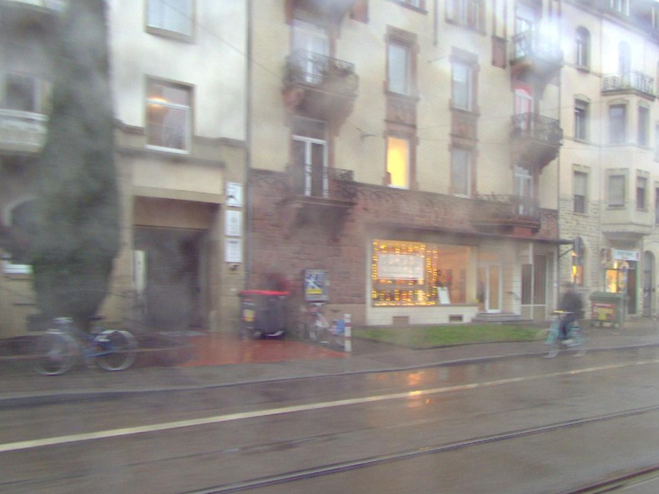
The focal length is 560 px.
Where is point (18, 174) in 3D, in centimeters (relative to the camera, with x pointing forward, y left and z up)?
(1435, 798, 178)

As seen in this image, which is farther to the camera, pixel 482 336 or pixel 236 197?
pixel 236 197

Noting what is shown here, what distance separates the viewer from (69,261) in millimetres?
10112

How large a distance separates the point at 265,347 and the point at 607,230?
23.0 m

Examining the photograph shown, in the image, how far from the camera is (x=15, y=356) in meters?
9.09

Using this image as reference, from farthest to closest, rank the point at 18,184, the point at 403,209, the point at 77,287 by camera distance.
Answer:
the point at 403,209 → the point at 18,184 → the point at 77,287

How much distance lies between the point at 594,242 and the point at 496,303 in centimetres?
728

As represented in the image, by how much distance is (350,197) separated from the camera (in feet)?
68.1

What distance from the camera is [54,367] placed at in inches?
370

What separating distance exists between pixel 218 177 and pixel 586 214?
1996cm

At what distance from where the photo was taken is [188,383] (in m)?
9.07

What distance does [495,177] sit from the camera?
25.3 meters

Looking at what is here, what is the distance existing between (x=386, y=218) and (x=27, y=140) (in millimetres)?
12423

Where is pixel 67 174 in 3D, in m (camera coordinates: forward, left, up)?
(10.11, 4.72, 1.25)

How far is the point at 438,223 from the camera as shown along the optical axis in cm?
2313

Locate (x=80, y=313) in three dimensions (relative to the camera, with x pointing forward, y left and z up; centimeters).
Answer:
(1034, 466, -120)

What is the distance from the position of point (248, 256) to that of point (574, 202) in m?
18.8

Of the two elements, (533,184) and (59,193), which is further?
(533,184)

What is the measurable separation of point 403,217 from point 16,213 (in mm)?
13374

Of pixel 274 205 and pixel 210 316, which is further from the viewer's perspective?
pixel 274 205

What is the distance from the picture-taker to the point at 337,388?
13.9 metres

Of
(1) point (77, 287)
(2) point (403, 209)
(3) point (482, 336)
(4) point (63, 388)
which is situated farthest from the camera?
(2) point (403, 209)

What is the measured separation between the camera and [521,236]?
24977 millimetres
